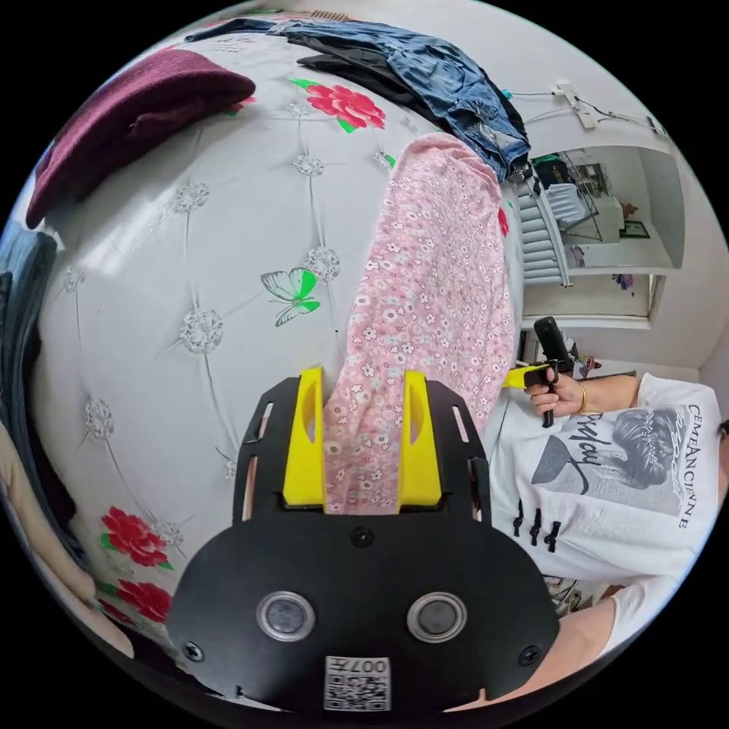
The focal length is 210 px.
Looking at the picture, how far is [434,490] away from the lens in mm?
63

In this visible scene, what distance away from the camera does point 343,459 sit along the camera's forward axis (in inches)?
5.36

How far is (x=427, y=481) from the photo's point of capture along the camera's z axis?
66mm

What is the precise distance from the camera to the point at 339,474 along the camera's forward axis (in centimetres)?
13.6

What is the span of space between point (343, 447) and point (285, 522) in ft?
0.287

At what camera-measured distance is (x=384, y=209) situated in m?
0.138

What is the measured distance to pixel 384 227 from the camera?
0.139 m

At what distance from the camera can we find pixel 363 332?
0.135m

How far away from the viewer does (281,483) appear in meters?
0.063

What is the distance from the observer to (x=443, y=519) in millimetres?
50

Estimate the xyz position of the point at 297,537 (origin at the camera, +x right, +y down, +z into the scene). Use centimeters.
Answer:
(-1.8, 4.4, 4.4)

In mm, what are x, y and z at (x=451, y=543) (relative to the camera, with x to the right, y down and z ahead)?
(23, 46, 43)

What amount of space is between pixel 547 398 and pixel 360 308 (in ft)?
1.148

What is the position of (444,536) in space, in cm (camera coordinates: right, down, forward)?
(2.1, 4.5, 4.5)
